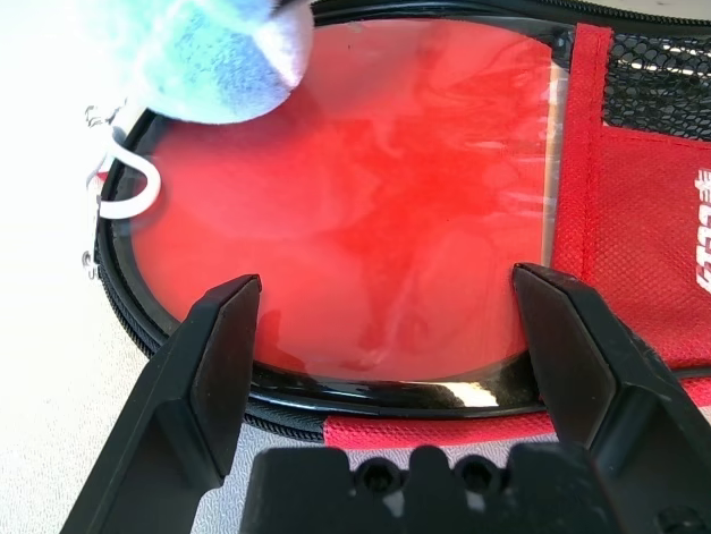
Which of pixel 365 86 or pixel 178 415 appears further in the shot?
pixel 365 86

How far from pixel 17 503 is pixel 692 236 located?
0.196 m

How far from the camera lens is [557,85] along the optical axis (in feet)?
0.504

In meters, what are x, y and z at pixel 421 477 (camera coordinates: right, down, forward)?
(0.009, 0.028, 0.060)

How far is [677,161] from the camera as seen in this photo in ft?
0.439

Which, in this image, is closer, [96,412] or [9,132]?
[96,412]

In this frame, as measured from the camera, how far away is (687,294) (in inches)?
4.57

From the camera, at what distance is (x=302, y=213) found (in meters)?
0.149

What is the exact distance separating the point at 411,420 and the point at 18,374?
0.120 m

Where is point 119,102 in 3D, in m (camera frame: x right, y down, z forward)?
(-0.104, -0.072, 0.196)

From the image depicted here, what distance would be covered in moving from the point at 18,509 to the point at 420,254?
12.9 centimetres

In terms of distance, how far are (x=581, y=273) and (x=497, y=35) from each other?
10.1 centimetres

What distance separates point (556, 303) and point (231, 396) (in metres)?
0.072

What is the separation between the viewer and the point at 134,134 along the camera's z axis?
17.2 cm

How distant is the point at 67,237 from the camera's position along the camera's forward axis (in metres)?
0.162

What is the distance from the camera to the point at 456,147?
0.153 metres

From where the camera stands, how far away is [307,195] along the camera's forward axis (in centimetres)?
15.3

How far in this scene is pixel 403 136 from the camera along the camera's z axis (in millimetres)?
161

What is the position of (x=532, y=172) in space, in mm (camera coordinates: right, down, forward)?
(55, -30, 140)

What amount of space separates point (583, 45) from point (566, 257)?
8.2cm

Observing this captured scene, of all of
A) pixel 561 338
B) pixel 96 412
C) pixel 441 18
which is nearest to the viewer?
pixel 561 338

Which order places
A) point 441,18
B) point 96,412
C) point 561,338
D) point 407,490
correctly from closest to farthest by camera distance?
point 407,490
point 561,338
point 96,412
point 441,18
